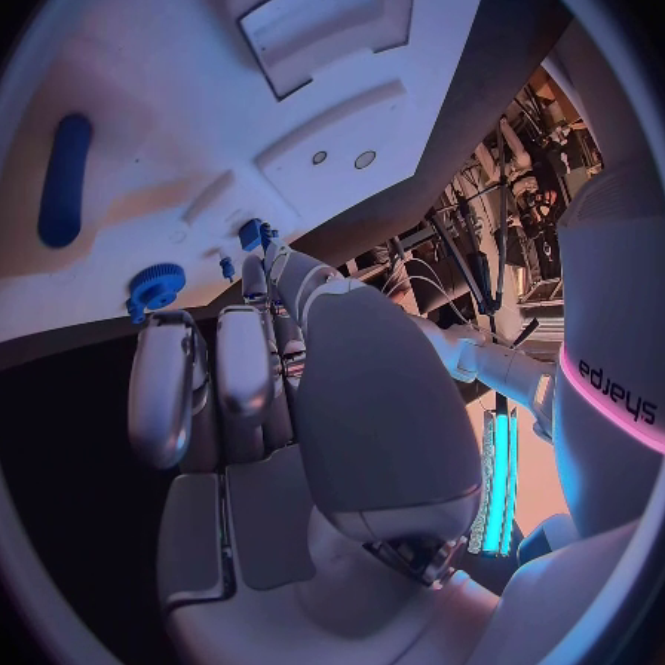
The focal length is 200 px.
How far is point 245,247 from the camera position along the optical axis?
16.8 cm

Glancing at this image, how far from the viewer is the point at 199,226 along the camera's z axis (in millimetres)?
131

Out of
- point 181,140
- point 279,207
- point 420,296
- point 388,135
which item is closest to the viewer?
point 181,140

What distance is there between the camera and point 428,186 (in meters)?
0.30

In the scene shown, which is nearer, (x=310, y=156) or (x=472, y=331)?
(x=310, y=156)

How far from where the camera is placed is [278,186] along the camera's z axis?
0.14 meters

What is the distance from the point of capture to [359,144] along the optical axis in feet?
0.44

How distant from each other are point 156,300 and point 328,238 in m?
0.28

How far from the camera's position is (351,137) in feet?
0.40

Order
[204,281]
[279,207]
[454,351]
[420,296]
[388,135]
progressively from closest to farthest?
[388,135]
[279,207]
[204,281]
[454,351]
[420,296]

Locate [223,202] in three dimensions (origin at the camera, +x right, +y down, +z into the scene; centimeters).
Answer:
(-8.3, -7.9, 12.5)

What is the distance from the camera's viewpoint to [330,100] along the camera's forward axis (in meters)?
0.09

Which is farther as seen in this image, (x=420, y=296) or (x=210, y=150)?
(x=420, y=296)

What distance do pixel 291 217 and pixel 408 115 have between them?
0.14 meters

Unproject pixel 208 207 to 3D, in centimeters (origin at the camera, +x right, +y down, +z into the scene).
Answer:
(-9.3, -7.5, 12.0)

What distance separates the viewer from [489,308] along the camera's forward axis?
0.59 metres

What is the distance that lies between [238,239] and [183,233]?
0.06 meters

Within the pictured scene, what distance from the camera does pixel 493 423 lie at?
52.9 centimetres

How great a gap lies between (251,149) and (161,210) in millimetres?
71

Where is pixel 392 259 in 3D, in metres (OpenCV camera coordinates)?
(0.461, -0.446, 1.443)

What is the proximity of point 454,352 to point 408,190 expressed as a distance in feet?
1.03

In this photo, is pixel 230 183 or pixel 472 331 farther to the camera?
pixel 472 331

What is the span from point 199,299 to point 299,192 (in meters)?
0.22
